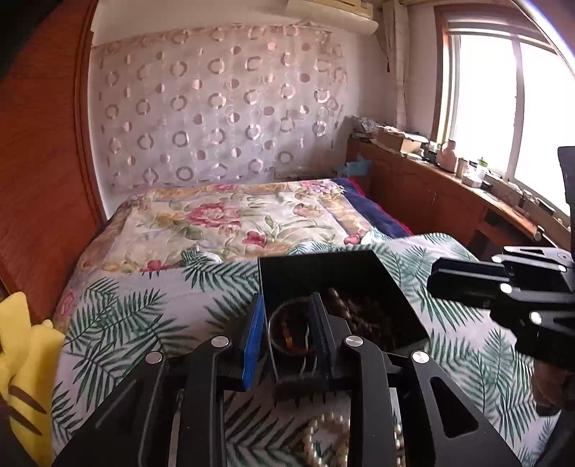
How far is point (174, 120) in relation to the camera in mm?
1454

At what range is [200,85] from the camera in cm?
135.8

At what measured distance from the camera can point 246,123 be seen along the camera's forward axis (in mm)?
1677

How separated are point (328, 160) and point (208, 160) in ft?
3.775

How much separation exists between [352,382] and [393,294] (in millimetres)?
153

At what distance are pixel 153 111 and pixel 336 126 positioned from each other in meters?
1.679

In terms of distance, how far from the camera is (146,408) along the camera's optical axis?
1.60 inches

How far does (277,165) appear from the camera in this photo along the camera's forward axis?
1974mm

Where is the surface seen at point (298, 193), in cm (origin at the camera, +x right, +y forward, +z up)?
(6.6, 123.2, 28.8)

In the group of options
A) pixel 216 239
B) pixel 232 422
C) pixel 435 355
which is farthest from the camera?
pixel 216 239

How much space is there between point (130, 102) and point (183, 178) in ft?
2.953

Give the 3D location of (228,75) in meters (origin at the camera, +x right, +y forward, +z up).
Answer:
(-0.482, 1.383, 1.394)

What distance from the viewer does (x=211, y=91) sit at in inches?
56.04

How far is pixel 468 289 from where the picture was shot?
3.44 inches

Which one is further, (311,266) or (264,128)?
(264,128)

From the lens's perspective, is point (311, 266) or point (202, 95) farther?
point (202, 95)

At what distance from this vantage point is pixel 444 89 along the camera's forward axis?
1158mm

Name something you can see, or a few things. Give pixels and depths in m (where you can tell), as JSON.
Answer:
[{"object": "thin bangle", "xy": [288, 332]}, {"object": "palm-leaf bedspread", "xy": [144, 316], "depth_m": 0.205}, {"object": "black box", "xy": [323, 269], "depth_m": 0.231}]
